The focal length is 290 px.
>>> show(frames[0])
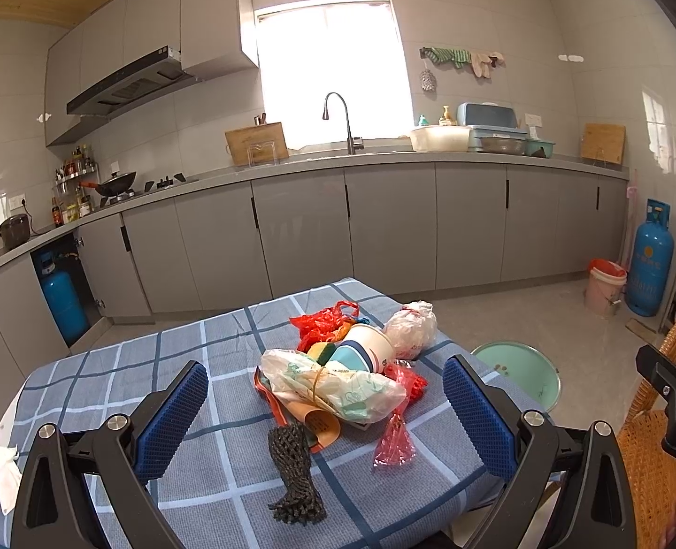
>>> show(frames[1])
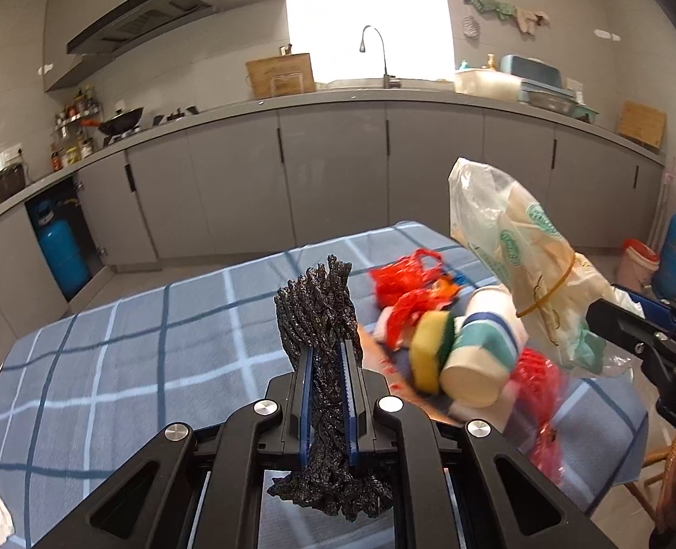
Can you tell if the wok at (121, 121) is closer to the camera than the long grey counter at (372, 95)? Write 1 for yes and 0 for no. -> 0
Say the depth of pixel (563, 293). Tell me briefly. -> Pixel (563, 293) sits about 11.2cm away.
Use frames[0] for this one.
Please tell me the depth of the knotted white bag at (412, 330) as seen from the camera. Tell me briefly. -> I'd say 40.1cm.
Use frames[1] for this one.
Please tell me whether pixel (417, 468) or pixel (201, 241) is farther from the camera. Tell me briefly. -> The more distant is pixel (201, 241).
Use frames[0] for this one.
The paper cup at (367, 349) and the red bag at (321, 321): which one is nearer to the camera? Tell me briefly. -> It's the paper cup.
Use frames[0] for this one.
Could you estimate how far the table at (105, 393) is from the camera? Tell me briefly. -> Its depth is about 36.2cm.
